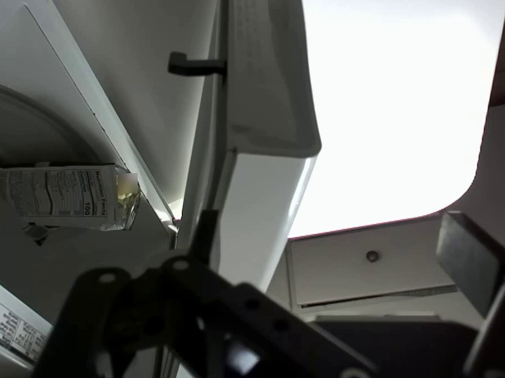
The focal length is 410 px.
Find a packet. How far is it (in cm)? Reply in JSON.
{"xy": [58, 194], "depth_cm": 45.5}
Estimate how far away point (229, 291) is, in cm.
9.5
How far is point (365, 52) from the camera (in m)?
0.45
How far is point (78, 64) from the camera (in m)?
0.42
